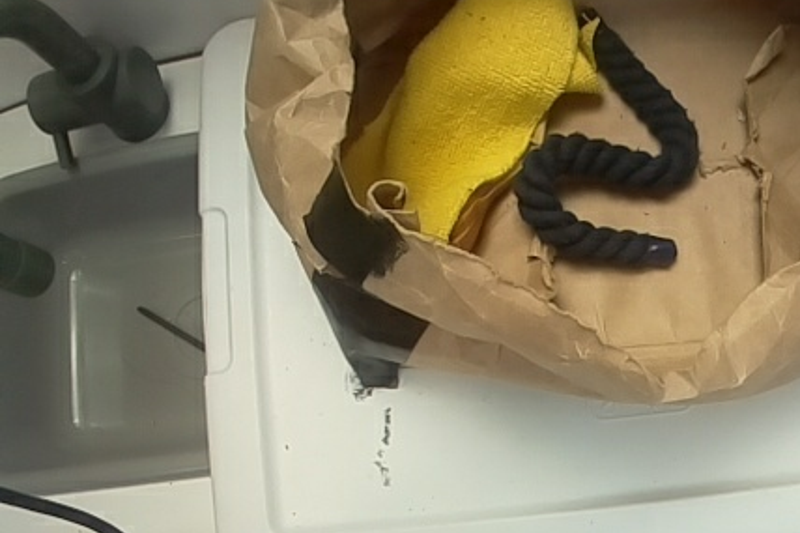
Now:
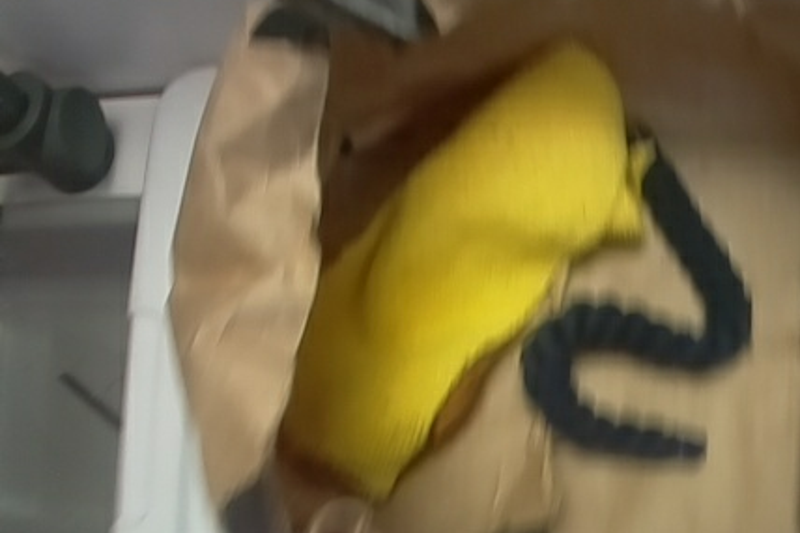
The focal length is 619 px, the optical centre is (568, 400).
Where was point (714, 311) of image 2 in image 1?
[667, 143]
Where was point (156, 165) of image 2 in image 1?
[207, 98]
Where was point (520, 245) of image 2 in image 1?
[505, 106]
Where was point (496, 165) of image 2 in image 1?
[479, 42]
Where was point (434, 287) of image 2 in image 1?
[439, 145]
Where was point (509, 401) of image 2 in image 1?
[509, 231]
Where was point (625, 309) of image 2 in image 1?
[593, 144]
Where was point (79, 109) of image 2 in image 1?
[141, 64]
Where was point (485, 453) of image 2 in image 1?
[492, 274]
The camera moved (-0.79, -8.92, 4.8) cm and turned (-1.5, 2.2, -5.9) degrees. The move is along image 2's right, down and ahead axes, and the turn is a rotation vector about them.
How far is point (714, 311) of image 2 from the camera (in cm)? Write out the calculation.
In image 1: (667, 143)
Lens distortion: small
Corrected for the turn = (667, 143) rotated by (1.5, -2.2, 5.9) degrees = (671, 136)
Parallax in y = 136 − 311 = -175 px
Pixels from centre = 136 − 400 = -264 px
Depth = (focal length × move down − pixels from centre × move ahead) ÷ parallax = (619 × (-8.92) − (-264) × 4.8) ÷ (-175) = (-5521.48 − (-1267.2)) ÷ (-175) = -4254.28 ÷ (-175) = 24.3 cm
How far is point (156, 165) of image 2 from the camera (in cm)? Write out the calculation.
In image 1: (207, 98)
Lens distortion: too large to triangulate
Depth ≈ 26.3 cm
